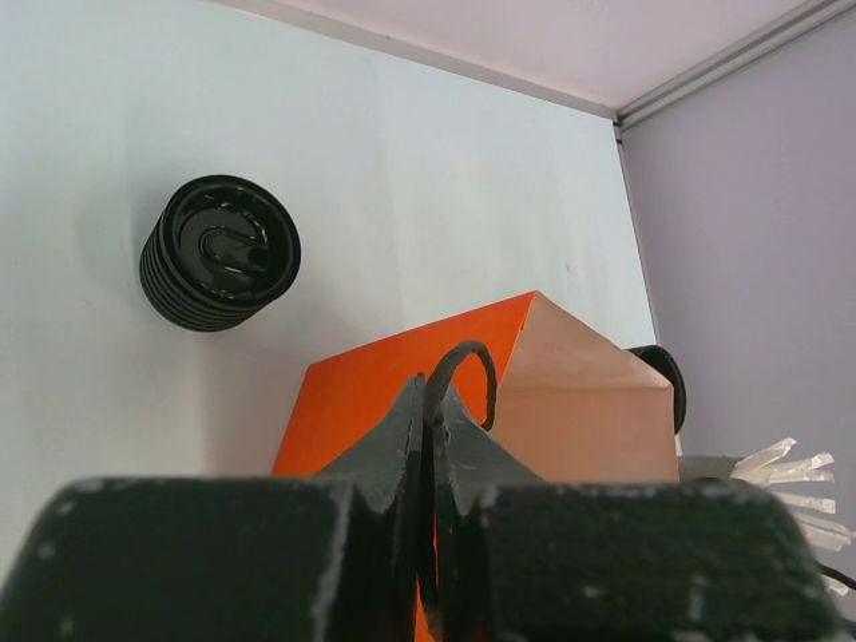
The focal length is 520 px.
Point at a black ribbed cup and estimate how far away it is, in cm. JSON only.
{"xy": [221, 253], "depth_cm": 34.5}
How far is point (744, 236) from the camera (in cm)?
73.2
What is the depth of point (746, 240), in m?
0.729
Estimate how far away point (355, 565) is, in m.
0.042
